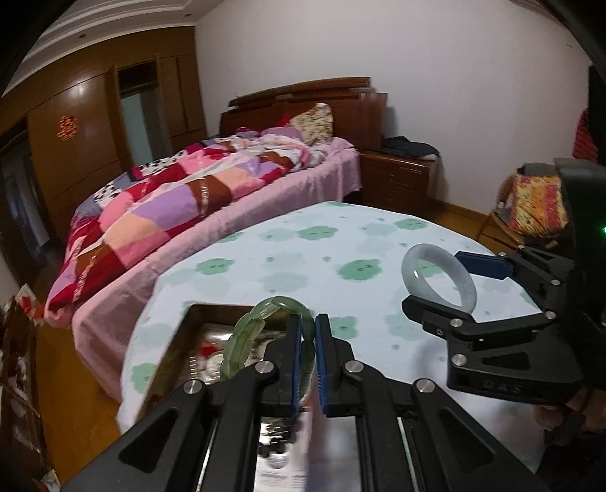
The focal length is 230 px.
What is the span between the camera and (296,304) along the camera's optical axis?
0.412ft

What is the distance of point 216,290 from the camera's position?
325 mm

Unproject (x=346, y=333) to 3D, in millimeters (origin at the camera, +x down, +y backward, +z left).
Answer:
(84, -258, -47)

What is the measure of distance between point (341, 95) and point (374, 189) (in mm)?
836

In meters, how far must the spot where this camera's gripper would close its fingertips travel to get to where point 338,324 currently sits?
0.149

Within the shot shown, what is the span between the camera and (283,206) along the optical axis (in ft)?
3.628

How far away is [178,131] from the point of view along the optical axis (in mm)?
2556

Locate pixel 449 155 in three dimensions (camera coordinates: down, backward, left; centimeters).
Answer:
(-81.4, -141.7, -111.4)

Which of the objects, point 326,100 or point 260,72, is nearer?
point 326,100

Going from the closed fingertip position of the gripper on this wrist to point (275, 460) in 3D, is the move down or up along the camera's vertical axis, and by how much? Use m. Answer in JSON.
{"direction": "down", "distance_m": 0.135}

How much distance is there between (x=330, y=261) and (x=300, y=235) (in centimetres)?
8.8

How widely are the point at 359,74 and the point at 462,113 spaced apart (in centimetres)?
88.4

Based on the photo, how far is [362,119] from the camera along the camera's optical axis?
1.472 metres

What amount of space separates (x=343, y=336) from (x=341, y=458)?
0.139 metres

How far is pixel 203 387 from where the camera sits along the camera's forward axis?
2.52 inches

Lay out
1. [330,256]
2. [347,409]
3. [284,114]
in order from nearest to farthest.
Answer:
[347,409]
[330,256]
[284,114]

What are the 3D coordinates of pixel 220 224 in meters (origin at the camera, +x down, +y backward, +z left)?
(-0.143, -0.880, 0.338)

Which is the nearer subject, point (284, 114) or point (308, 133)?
point (308, 133)

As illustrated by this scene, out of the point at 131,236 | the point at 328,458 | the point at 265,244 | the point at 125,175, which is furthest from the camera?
the point at 125,175

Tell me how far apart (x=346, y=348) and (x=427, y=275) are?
273 mm

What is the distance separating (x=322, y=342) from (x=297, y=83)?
2.335m

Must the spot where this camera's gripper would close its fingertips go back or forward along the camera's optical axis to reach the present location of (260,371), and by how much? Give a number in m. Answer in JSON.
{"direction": "back", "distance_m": 0.055}

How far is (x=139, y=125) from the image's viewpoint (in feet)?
8.406

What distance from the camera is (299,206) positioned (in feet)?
3.897

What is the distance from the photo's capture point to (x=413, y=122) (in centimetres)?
144.6

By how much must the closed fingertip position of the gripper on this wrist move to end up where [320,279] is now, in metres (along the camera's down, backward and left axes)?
(-0.008, -0.202, -0.022)

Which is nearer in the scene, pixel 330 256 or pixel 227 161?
pixel 330 256
